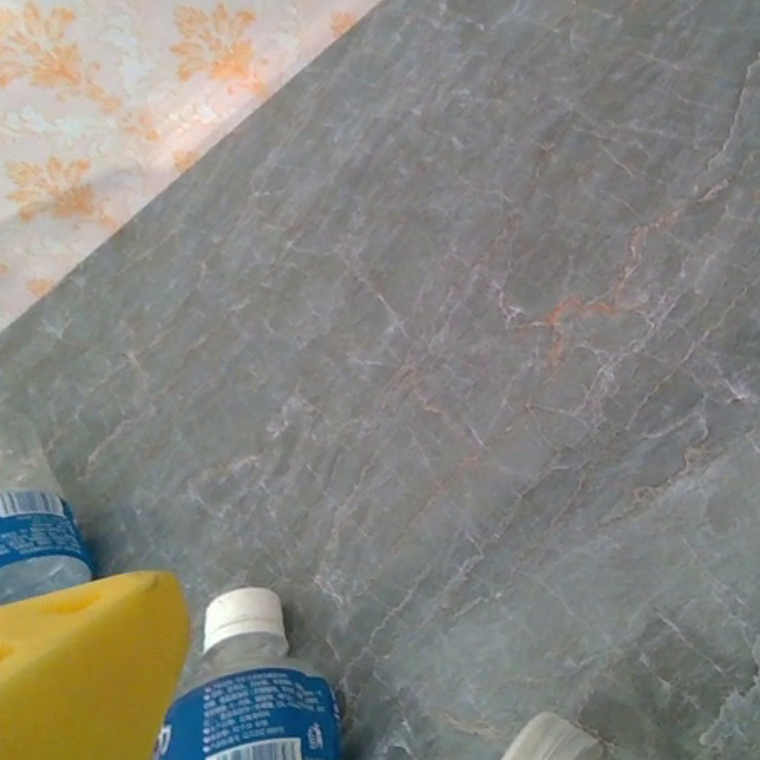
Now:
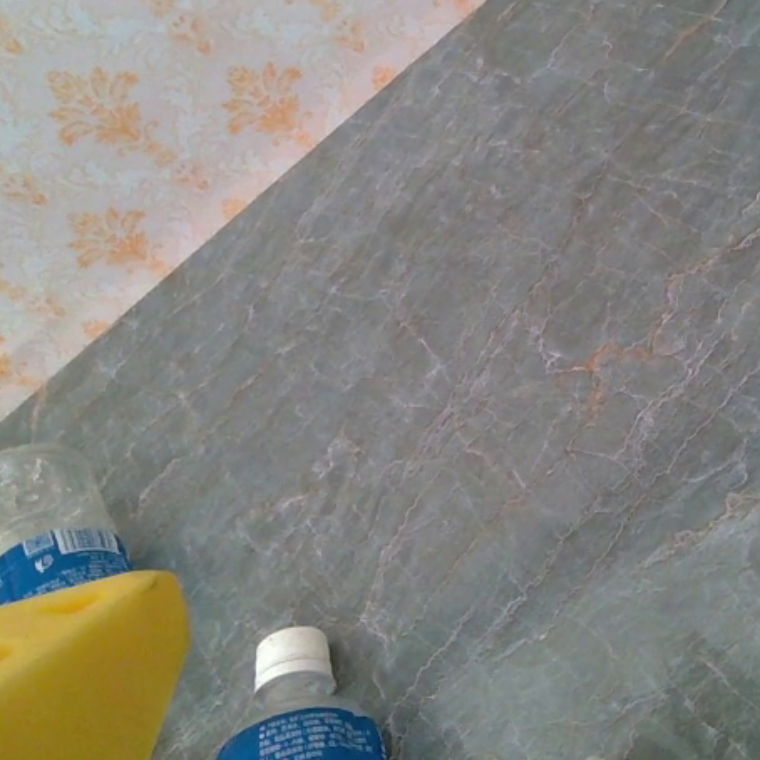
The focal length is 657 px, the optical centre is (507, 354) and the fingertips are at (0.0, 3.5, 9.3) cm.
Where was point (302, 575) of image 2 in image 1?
[255, 536]
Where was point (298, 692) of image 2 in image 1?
[249, 653]
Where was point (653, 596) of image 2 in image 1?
[611, 552]
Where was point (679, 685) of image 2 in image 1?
[635, 640]
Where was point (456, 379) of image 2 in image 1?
[414, 335]
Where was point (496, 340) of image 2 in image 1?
[455, 295]
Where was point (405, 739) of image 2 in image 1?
[359, 699]
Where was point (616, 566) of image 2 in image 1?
[574, 523]
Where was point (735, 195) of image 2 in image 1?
[702, 145]
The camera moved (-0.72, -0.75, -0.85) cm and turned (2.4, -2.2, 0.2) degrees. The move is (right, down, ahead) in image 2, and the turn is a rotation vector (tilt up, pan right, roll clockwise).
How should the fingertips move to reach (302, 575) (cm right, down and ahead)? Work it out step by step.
In image 1: (255, 536)
Lens distortion: small
Without the rotation = (255, 536) rotated by (-2.4, 2.2, -0.2) degrees = (281, 564)
Shift in x = 281 − 302 = -21 px
Pixels from centre = 281 − 507 = -226 px
Depth = (focal length × move right − pixels from centre × move ahead) / shift = (657 × (-0.72) − (-226) × (-0.85)) / (-21) = (-473.04 − 192.1) / (-21) = -665.14 / (-21) = 31.7 cm
Right of the camera = (x − centre x) × depth / focal length = (302 − 507) × 31.7 / 657 = -9.9 cm
Down from the camera = (y − centre y) × depth / focal length = (575 − 354) × 31.7 / 657 = 10.7 cm
From the fingertips = (right, down, depth) − fingertips = (-9.9, 10.7, 31.7) − (0.0, 3.5, 9.3) = (-9.9, 7.2, 22.4) cm
Between the fingers? no
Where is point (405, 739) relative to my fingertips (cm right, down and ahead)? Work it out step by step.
In image 1: (359, 699)
Lens distortion: small
Without the rotation = (359, 699) rotated by (-2.4, 2.2, -0.2) degrees = (383, 732)
Shift in x = 383 − 405 = -22 px
Pixels from centre = 383 − 507 = -124 px
Depth = (focal length × move right − pixels from centre × move ahead) / shift = (657 × (-0.72) − (-124) × (-0.85)) / (-22) = (-473.04 − 105.4) / (-22) = -578.44 / (-22) = 26.3 cm
Right of the camera ≈ -4.1 cm
Down from the camera ≈ 15.6 cm
From the fingertips = (right, down, depth) − fingertips = (-4.1, 15.6, 26.3) − (0.0, 3.5, 9.3) = (-4.1, 12.1, 17.0) cm
Between the fingers? no
